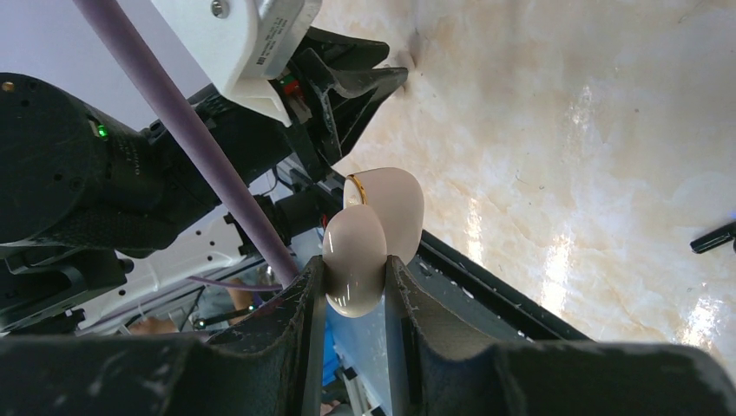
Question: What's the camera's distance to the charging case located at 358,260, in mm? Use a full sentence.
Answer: The charging case located at 358,260 has a depth from the camera of 127 mm.

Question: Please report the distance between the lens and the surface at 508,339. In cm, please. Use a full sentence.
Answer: The depth of the surface at 508,339 is 7 cm.

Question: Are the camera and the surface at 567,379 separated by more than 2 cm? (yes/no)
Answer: Yes

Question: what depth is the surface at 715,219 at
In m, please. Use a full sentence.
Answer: Measured from the camera, the surface at 715,219 is 0.16 m away.

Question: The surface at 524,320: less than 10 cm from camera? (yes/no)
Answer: No

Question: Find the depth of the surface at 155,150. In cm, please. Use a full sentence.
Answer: The surface at 155,150 is at a depth of 19 cm.

